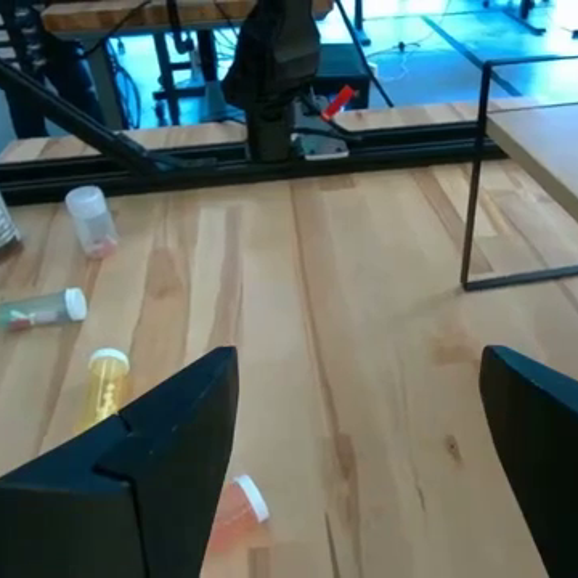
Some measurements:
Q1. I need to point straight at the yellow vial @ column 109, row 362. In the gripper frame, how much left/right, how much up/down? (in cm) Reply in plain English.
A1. To line the gripper up with the yellow vial @ column 109, row 362 in its own frame, it should move 15.7 centimeters to the left and 11.9 centimeters down.

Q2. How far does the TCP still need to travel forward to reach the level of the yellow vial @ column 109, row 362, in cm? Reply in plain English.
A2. Along where the gripper points, the separation between its tips and the yellow vial @ column 109, row 362 is 21.7 centimeters.

